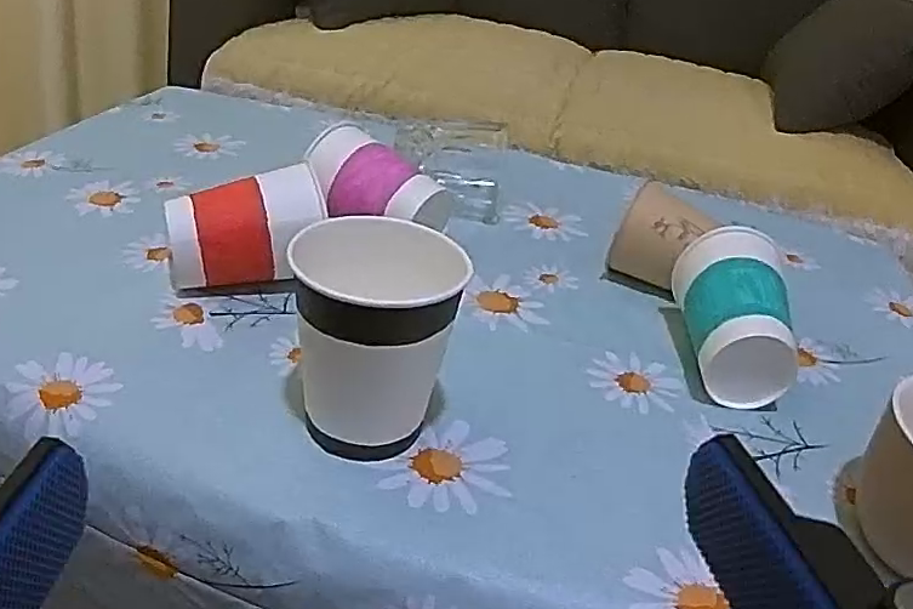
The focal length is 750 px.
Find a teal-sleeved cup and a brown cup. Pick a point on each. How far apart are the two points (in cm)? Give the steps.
Teal-sleeved cup: pixel (736, 313), depth ≈ 36.4 cm
Brown cup: pixel (660, 232), depth ≈ 46.2 cm
Difference in the image plane ≈ 4.5 cm
Depth difference = 46.2 − 36.4 = 9.8 cm
Straight-line distance = √(difference in the image plane² + depth difference²) = √(4.5² + 9.8²) = 10.8 cm
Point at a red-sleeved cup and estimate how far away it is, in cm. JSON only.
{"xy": [245, 232], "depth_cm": 41.9}
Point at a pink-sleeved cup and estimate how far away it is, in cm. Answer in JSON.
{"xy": [378, 180], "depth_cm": 48.3}
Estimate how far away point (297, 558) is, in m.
0.29
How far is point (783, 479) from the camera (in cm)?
32.0
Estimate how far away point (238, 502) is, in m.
0.30
